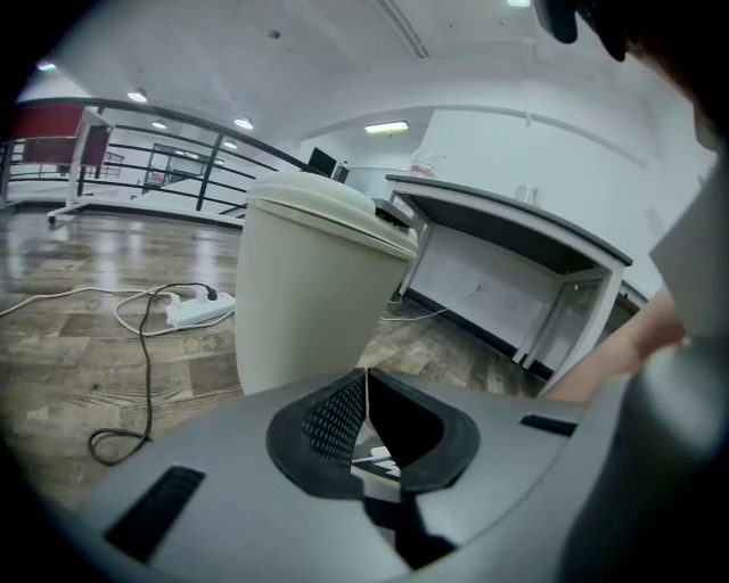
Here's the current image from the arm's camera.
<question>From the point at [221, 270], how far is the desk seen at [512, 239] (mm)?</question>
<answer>It comes to 1524 millimetres.</answer>
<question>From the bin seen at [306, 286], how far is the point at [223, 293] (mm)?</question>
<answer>It comes to 579 millimetres.</answer>
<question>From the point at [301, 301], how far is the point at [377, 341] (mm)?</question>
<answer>It comes to 596 millimetres.</answer>
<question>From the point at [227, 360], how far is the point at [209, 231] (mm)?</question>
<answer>It comes to 1436 millimetres.</answer>
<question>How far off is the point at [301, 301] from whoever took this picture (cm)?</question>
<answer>The camera is 14.2 centimetres from the point at [301, 301].</answer>
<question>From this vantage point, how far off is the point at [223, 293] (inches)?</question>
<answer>Depth: 20.0 inches.</answer>
